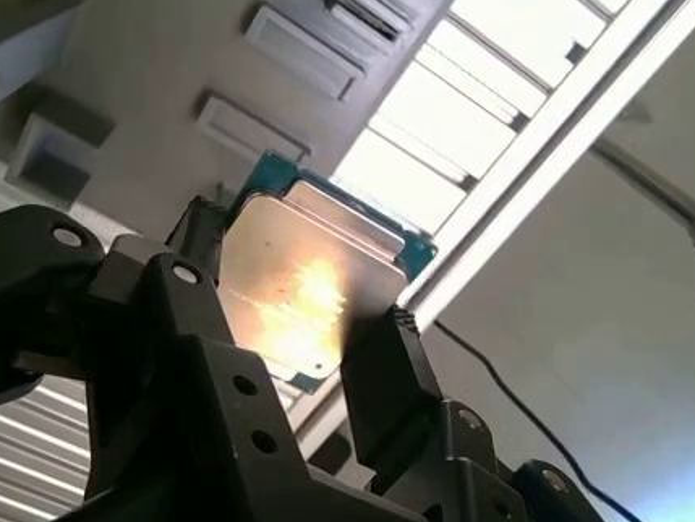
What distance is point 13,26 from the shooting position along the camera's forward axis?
0.217 m

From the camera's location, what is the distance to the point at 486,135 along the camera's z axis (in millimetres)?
349

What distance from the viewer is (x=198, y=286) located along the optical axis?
0.351 feet

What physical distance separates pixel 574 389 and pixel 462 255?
4.365 ft

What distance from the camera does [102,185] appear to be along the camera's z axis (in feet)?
1.088

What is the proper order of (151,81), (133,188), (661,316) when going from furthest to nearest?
1. (661,316)
2. (133,188)
3. (151,81)

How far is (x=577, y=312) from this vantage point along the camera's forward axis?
146.5cm

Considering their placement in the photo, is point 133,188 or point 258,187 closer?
point 258,187

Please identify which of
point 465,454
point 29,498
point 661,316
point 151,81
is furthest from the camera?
point 661,316

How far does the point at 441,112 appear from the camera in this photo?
340 millimetres

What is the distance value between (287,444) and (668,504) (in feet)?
6.803

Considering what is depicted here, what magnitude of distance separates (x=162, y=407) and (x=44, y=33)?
215 mm

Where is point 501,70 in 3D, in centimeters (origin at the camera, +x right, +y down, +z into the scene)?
(7.5, -9.4, 33.3)

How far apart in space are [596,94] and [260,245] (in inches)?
10.44

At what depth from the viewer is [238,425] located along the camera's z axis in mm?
76

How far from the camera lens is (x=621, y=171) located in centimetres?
64.9

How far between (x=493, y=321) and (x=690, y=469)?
790mm

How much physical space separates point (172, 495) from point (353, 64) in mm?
270

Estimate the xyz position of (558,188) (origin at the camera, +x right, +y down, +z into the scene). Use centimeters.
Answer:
(40.6, -13.8, 130.9)

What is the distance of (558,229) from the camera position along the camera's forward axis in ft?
4.443

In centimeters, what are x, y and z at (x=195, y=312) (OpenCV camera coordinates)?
(-2.4, 0.8, 9.8)

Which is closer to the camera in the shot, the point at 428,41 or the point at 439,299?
the point at 428,41

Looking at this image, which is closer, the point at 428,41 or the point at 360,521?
the point at 360,521
